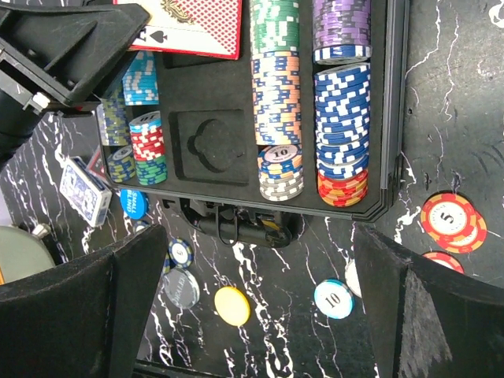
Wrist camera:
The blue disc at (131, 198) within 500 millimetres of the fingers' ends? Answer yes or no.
Yes.
